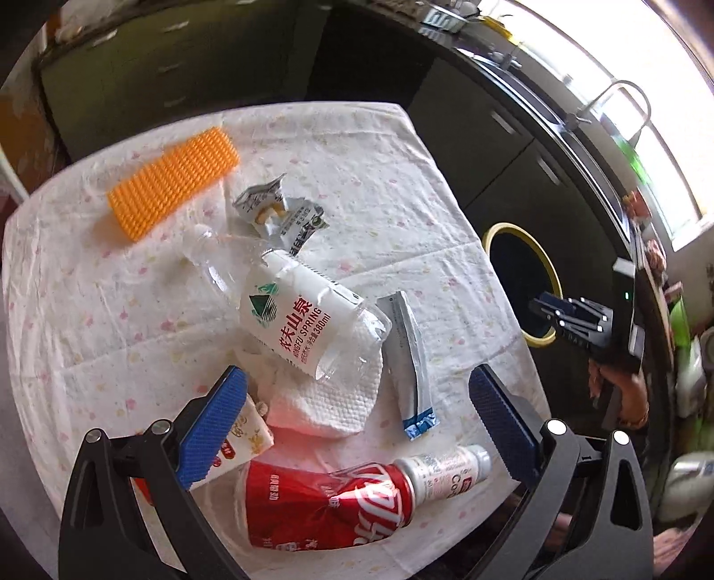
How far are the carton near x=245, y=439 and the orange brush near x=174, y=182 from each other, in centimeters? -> around 23.3 centimetres
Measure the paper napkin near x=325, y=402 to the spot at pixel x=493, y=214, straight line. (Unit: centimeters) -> around 82.1 centimetres
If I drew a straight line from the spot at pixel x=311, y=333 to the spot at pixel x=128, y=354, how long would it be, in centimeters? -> around 16.7 centimetres
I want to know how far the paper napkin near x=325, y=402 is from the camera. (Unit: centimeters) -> around 19.3 centimetres
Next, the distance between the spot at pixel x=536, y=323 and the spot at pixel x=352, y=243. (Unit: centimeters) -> around 42.9 centimetres
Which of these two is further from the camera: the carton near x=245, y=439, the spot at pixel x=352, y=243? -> the spot at pixel x=352, y=243
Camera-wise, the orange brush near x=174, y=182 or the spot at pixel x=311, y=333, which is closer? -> the spot at pixel x=311, y=333
